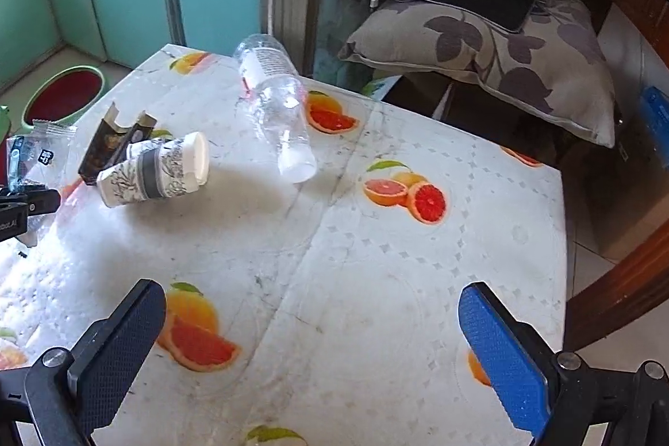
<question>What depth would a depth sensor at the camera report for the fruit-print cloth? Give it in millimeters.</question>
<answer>250mm</answer>
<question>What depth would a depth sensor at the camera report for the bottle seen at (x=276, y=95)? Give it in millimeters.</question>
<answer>313mm</answer>
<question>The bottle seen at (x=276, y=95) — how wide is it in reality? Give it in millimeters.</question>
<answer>51mm</answer>
